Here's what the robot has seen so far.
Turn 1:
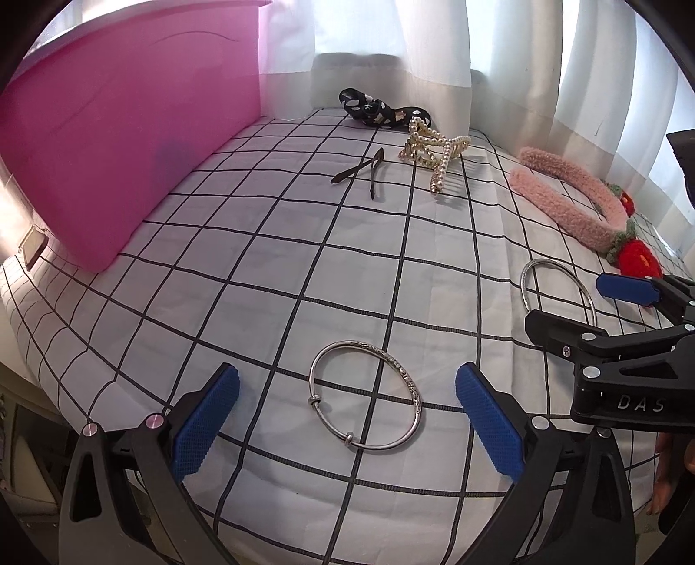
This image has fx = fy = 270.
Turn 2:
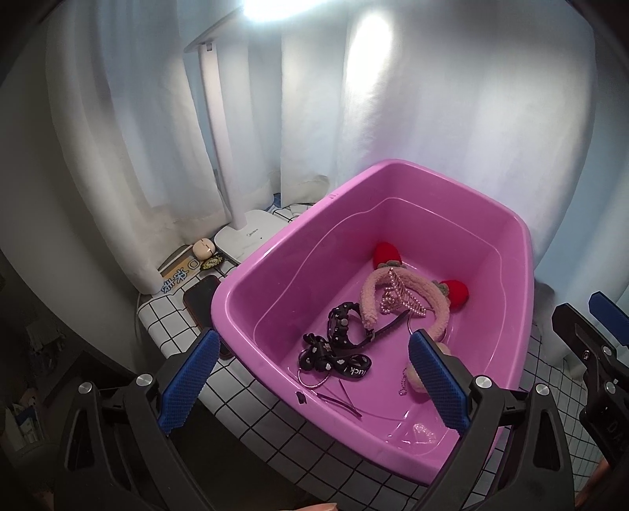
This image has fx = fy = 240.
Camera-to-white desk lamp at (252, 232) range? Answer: 0.485 metres.
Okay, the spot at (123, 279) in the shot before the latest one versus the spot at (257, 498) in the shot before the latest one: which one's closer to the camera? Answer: Looks like the spot at (257, 498) in the shot before the latest one.
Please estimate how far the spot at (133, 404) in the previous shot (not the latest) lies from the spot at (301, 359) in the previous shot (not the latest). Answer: That's roughly 0.098 metres.
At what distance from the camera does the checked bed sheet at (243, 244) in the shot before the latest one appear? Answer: About 0.158 metres from the camera.
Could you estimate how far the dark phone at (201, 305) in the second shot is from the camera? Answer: Depth: 0.382 metres.
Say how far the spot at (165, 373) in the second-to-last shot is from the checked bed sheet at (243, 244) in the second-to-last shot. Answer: Straight line: 0.092 metres.
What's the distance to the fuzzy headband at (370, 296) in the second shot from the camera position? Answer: Around 0.329 metres.
